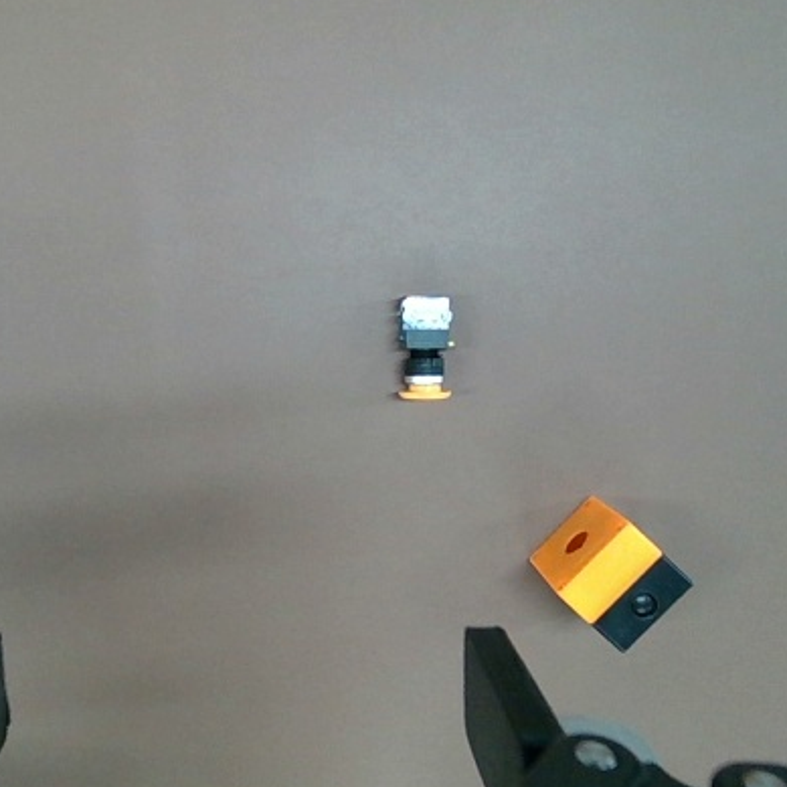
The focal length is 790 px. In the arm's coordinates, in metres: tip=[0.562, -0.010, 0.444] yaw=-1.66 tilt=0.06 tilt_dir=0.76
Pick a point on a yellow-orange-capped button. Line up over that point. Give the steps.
Yellow-orange-capped button: pixel (427, 353)
Going straight down, the gripper lands at: (295, 394)
Error right in the picture ≈ 0.100 m
Error up in the picture ≈ 0.032 m
Picture right, in the arm's axes = (cos(yaw), sin(yaw)) = (cos(-1.66), sin(-1.66)) = (-0.089, -0.996)
Picture up, in the arm's axes = (-sin(yaw), cos(yaw)) = (0.996, -0.089)
Move = error right × picture right + error up × picture up = 0.100 × (-0.089, -0.996) + 0.032 × (0.996, -0.089) = (0.023, -0.102) m
Target = tip + move = (0.562, -0.010) + (0.023, -0.102) = (0.585, -0.112) m
Distance to move = √(0.023² + (-0.102)²) = 0.105 m
Lined up before the move (within 0.02 m)? 0.105 ≥ 0.02, so no
